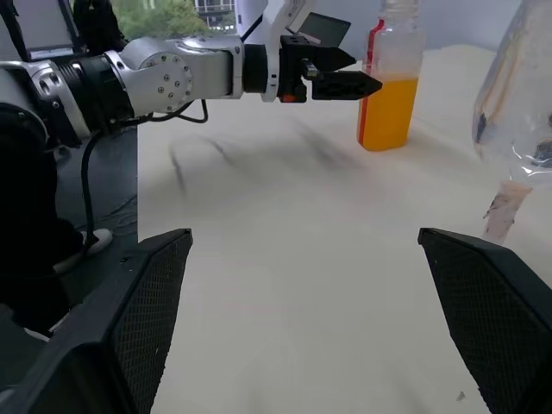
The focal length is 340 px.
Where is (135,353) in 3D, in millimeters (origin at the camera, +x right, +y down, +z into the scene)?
(-26, 28, 65)

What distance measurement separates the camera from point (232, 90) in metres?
0.351

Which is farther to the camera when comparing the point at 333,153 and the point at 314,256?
the point at 333,153

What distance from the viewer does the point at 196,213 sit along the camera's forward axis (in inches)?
13.61

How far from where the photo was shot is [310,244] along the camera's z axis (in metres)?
0.298

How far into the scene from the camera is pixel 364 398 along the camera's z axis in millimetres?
191

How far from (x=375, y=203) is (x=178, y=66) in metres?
0.227

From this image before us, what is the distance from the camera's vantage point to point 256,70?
1.101ft

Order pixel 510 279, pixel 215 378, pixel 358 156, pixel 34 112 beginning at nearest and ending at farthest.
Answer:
pixel 510 279 < pixel 215 378 < pixel 34 112 < pixel 358 156

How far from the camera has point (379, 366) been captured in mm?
205

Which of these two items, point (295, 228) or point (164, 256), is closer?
point (164, 256)

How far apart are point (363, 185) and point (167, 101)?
0.708ft

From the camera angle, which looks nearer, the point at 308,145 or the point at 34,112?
the point at 34,112

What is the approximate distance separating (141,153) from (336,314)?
340 millimetres

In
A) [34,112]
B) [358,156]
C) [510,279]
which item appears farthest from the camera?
[358,156]

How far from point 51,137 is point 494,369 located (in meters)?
0.339

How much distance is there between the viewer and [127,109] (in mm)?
308

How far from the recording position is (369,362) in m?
0.208

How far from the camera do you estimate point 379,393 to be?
0.631 ft

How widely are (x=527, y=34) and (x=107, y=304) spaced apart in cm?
18.6

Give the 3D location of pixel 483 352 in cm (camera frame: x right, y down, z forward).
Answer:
(4.6, 3.1, 7.4)

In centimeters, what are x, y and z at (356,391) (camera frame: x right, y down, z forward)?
(4.9, 10.5, 19.5)

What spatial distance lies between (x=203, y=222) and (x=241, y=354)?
0.148 m
